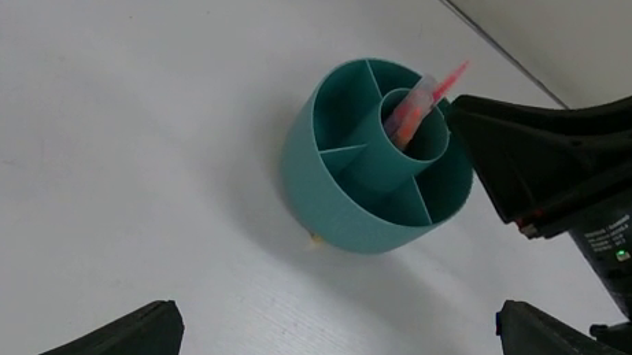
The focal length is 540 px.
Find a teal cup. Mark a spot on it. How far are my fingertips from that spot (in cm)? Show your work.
Where the fingertips would meet: at (339, 313), depth ≈ 14.9 cm
Teal cup: at (366, 195), depth ≈ 44.9 cm
Ahead = object depth - fingertip depth = 44.9 - 14.9 = 30.0 cm
Right of the fingertips ≈ 1.1 cm
Down from the fingertips ≈ -6.6 cm
Straight-line distance = √(ahead² + right² + down²) = √(30.0² + 1.1² + (-6.6)²) = 30.7 cm
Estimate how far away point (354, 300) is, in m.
0.47
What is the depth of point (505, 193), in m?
0.36
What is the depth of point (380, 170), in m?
0.42
